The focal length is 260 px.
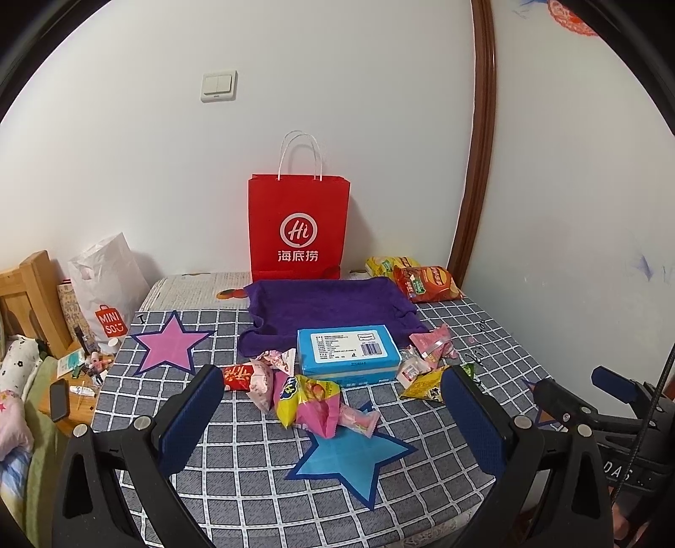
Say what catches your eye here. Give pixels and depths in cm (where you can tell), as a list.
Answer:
- purple cloth (329, 304): 60.3 cm
- red paper bag (298, 228): 57.5 cm
- blue box (348, 350): 39.8 cm
- cluttered wooden stand (72, 388)
- white shopping bag (106, 283)

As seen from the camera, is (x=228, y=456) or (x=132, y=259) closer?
(x=228, y=456)

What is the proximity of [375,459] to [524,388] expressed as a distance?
0.347 m

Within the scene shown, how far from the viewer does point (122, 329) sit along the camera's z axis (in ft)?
1.710

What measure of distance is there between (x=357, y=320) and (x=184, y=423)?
0.504 m

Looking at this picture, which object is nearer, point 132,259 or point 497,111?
point 132,259

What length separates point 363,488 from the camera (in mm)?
252

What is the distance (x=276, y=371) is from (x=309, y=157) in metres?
0.526

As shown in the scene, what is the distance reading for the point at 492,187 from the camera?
69.1 centimetres

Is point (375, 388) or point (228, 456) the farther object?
point (375, 388)

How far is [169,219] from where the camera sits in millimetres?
578

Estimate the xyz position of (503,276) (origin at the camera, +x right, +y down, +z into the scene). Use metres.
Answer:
(0.547, -0.052, 0.702)

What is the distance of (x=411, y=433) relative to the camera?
0.321 meters

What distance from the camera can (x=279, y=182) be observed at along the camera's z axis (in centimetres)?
50.9

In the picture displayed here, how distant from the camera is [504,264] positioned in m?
0.694

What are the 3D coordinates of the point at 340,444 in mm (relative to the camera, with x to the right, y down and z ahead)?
(9, 204, 305)

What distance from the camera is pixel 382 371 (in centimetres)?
40.1

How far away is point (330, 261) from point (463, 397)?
571 mm
